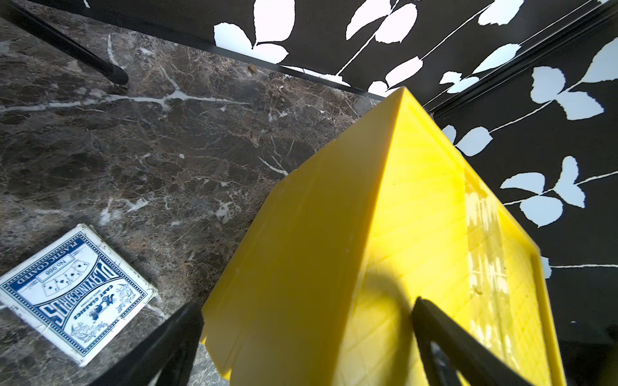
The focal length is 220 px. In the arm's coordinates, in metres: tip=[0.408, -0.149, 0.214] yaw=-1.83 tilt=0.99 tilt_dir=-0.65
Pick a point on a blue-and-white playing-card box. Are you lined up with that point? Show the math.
Blue-and-white playing-card box: at (76, 293)
Spot straight below the gripper: (303, 309)
Offset right in the picture ~ -0.119 m
Offset up in the picture ~ 0.005 m
Picture right, in the arm's axes = (cos(yaw), sin(yaw)) = (cos(-1.83), sin(-1.83)) = (-0.256, -0.967)
Picture up, in the arm's axes = (-sin(yaw), cos(yaw)) = (0.967, -0.256)
Move = offset right * picture right + offset up * picture up = -0.119 * (-0.256, -0.967) + 0.005 * (0.967, -0.256) = (0.035, 0.114) m
Target = tip + move = (0.408, -0.149) + (0.035, 0.114) = (0.443, -0.035) m
Length of the move = sqrt(0.035**2 + 0.114**2) = 0.119 m
Lined up (within 0.02 m)? 0.119 >= 0.02, so no
